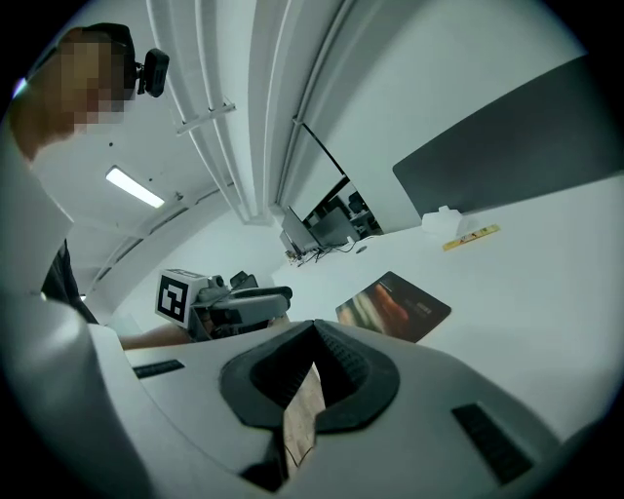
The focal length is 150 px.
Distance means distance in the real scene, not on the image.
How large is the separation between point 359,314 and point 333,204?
5.227 feet

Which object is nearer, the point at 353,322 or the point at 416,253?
the point at 353,322

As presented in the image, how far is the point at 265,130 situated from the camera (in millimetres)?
1025

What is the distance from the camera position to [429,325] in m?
0.191

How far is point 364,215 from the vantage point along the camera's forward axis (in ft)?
6.282

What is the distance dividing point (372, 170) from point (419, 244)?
1.953ft

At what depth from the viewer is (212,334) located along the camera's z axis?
0.515ft

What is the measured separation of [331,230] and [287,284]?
1.820 feet

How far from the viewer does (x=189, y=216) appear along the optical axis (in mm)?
2876

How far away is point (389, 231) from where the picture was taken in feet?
3.258

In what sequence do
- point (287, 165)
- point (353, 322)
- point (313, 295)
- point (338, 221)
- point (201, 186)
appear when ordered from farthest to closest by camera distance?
point (201, 186)
point (287, 165)
point (338, 221)
point (313, 295)
point (353, 322)

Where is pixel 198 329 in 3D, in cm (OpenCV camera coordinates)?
(-15.2, 10.8, 14.9)

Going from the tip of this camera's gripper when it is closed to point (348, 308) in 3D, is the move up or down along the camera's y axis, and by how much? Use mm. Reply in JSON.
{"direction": "down", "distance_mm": 118}

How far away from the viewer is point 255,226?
3.277 m

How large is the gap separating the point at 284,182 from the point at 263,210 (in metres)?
1.392

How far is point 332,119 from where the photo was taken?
0.747 m

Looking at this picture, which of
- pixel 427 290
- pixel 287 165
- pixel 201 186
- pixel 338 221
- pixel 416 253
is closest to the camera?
pixel 427 290

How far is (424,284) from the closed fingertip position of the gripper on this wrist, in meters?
0.304

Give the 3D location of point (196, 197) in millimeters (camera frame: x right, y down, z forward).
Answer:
(-2869, -1244, 2923)

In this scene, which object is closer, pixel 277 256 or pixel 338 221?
pixel 338 221

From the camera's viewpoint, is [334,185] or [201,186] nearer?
[334,185]

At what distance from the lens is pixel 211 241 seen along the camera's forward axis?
2943mm

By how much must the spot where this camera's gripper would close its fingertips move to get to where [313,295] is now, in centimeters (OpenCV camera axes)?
(0.5, 15.9, 52.7)

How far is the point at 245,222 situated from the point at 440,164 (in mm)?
3430

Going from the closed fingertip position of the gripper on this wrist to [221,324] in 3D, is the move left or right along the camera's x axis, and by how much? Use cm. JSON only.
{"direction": "left", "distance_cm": 11.8}

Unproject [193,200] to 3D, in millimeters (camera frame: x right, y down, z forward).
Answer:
(-2895, -1155, 2861)

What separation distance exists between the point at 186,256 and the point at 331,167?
3.548 metres
